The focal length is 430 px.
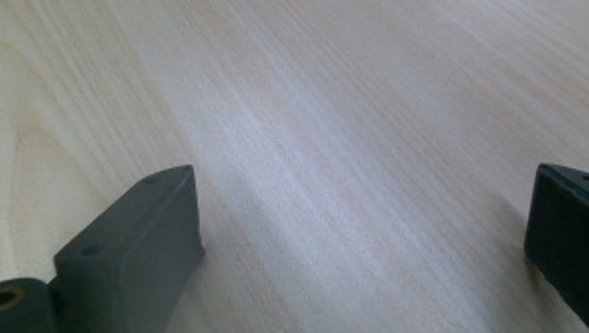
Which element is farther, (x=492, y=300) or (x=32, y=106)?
(x=32, y=106)

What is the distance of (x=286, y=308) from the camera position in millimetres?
96

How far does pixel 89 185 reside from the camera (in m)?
0.116

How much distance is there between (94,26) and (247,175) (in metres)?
0.079

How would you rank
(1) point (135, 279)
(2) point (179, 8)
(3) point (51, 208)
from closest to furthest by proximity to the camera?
1. (1) point (135, 279)
2. (3) point (51, 208)
3. (2) point (179, 8)

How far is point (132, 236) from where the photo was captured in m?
0.064

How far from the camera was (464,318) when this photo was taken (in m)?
0.092

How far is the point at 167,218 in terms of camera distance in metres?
0.075

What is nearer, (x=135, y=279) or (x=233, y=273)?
(x=135, y=279)

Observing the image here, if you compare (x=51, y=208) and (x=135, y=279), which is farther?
(x=51, y=208)

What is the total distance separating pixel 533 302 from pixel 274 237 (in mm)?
61

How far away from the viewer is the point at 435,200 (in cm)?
10.6

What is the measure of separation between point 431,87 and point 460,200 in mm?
37

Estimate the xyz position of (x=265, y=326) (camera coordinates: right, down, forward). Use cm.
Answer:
(-0.6, 3.5, 9.5)

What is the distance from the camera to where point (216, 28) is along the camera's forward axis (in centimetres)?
14.1

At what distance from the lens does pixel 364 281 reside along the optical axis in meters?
0.098

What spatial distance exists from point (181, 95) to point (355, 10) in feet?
0.208

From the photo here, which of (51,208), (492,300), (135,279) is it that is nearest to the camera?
(135,279)

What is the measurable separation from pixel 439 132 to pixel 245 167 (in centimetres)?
5.4

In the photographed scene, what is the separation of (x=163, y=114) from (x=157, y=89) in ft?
0.033

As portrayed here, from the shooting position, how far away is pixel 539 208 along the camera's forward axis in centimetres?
7.9

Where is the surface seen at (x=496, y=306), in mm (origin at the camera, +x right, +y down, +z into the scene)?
(45, 31, 92)

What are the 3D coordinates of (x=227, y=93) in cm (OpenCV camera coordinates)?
(-1.9, -2.2, 12.8)
